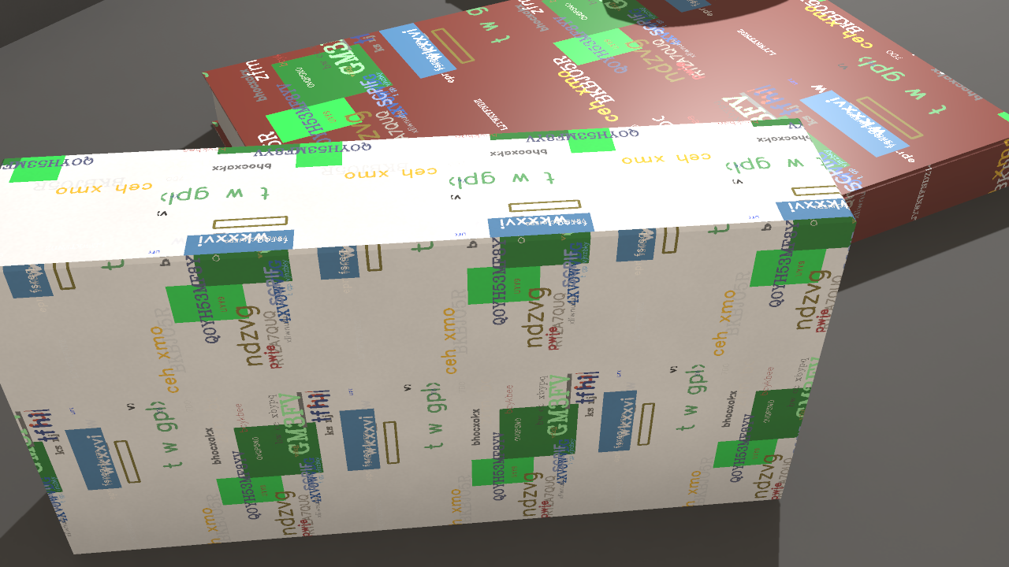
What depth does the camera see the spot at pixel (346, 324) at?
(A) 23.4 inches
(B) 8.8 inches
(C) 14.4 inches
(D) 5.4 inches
B
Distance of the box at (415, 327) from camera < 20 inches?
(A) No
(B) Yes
B
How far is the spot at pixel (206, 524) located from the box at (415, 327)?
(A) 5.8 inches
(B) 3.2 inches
B
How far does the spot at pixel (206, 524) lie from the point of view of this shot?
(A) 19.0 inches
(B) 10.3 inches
B
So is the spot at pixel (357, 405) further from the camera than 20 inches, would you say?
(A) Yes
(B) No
B
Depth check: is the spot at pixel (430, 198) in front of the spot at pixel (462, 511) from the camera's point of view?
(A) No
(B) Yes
B
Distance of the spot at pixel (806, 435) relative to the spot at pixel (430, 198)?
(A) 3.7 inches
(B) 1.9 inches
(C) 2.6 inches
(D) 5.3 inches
D
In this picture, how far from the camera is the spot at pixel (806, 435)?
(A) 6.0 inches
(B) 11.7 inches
B
